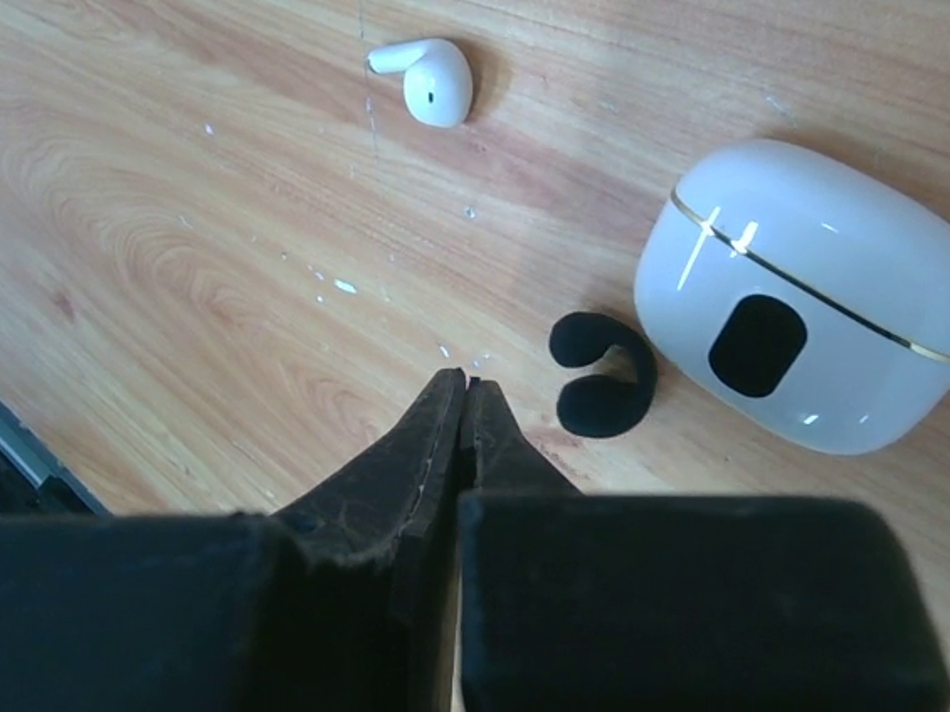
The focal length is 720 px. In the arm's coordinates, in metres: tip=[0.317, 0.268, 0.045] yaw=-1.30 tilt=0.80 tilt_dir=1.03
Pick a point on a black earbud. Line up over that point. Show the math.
Black earbud: at (604, 404)
Going straight down, the gripper lands at: (546, 344)
Gap right in the picture ≈ 0.021 m
Gap up in the picture ≈ -0.006 m
Picture right, in the arm's axes = (cos(yaw), sin(yaw)) = (cos(-1.30), sin(-1.30)) = (0.267, -0.964)
Picture up, in the arm's axes = (-sin(yaw), cos(yaw)) = (0.964, 0.267)
Move = gap right × picture right + gap up × picture up = 0.021 × (0.267, -0.964) + (-0.006) × (0.964, 0.267) = (0.000, -0.022) m
New position = tip + move = (0.317, 0.268) + (0.000, -0.022) = (0.317, 0.246) m
Length of the move = √(0.000² + (-0.022)²) = 0.022 m
Lined up before moving (within 0.02 m)? 0.022 ≥ 0.02, so no
